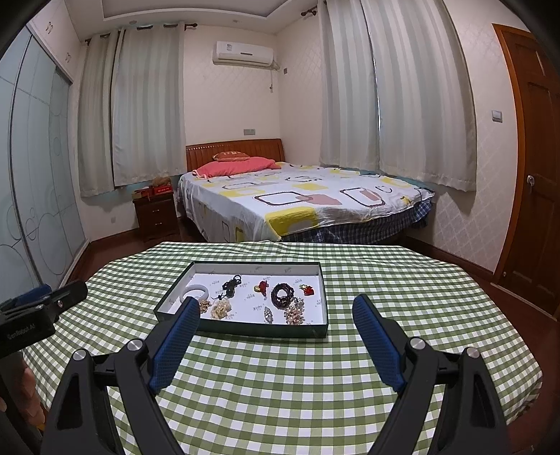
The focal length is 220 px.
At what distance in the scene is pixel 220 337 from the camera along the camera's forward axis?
34.4cm

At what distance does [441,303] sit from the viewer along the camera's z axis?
0.37 meters

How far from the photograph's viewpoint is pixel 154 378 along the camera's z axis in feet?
0.18

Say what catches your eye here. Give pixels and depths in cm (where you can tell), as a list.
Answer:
- dark bead bracelet (281, 293)
- bed (296, 199): 98.7 cm
- white bangle (194, 293)
- dark green tray (242, 329): 34.1 cm
- black cord pendant (230, 286)
- wooden door (534, 167)

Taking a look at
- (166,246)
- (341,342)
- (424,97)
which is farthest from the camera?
(424,97)

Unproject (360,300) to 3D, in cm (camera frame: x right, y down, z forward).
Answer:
(4.3, 3.8, 10.5)

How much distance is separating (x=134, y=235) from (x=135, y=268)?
207.0 centimetres

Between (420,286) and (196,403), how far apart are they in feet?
1.71

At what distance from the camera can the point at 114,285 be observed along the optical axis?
481 mm

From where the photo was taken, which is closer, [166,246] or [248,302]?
[248,302]

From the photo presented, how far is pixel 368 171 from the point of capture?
1.91 metres

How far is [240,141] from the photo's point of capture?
8.904 ft

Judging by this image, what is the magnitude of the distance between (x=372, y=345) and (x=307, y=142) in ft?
9.15

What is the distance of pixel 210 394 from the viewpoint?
23.3 centimetres

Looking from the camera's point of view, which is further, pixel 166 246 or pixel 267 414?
pixel 166 246

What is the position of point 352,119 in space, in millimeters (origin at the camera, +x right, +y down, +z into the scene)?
(690, -1042, 1855)

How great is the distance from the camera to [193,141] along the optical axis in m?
2.42

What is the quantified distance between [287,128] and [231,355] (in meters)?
3.02
